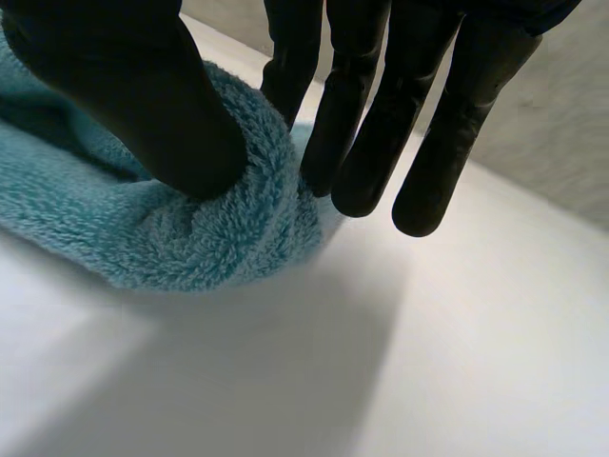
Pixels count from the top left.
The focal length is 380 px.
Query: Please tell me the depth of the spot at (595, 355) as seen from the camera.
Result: 22.4 centimeters
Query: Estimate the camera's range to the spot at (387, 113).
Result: 12.5 centimeters
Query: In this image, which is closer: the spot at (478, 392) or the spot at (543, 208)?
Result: the spot at (478, 392)
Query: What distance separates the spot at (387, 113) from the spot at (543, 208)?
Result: 49.7 centimeters
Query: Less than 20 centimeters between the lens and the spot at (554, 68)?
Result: no
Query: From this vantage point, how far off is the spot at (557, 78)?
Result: 52.1 centimeters
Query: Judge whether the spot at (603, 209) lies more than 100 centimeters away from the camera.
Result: no
